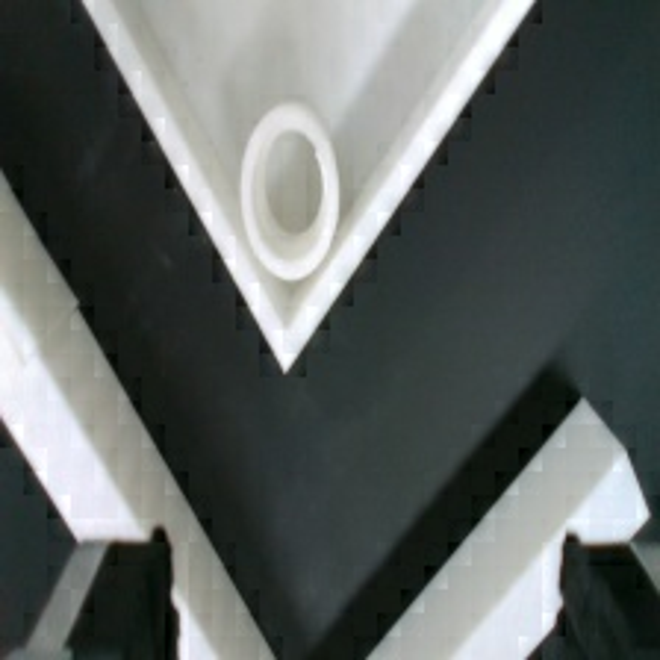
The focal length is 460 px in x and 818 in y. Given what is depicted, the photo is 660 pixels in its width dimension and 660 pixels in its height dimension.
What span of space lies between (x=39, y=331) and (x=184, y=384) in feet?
0.170

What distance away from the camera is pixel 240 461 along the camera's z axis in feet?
0.655

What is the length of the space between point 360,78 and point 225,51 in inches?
1.97

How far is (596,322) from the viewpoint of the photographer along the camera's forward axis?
197 mm

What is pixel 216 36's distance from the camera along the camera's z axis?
0.556 ft

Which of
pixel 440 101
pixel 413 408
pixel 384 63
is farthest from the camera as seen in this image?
pixel 413 408

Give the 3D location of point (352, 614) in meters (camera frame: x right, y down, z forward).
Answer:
(0.008, 0.075, 0.215)

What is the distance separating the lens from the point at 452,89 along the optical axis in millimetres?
150

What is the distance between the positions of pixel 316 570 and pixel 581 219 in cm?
14.0

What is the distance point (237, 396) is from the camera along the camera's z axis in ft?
0.640

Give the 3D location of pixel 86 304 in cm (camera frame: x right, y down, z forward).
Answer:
(-9.8, -0.4, 18.6)

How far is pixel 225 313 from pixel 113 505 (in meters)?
0.057

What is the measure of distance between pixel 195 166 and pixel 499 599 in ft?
0.478

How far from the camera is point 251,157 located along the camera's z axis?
0.151 m

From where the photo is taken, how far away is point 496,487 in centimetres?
20.8

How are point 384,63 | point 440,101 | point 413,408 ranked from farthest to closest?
1. point 413,408
2. point 384,63
3. point 440,101

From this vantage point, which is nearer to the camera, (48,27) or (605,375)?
(48,27)

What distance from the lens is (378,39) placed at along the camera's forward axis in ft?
0.566

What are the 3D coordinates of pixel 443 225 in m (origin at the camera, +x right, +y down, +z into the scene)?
(0.044, -0.022, 0.187)

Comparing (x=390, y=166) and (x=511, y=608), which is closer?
(x=390, y=166)

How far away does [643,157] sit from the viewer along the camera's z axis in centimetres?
18.6

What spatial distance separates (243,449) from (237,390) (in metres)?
0.015

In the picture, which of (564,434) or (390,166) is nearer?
(390,166)
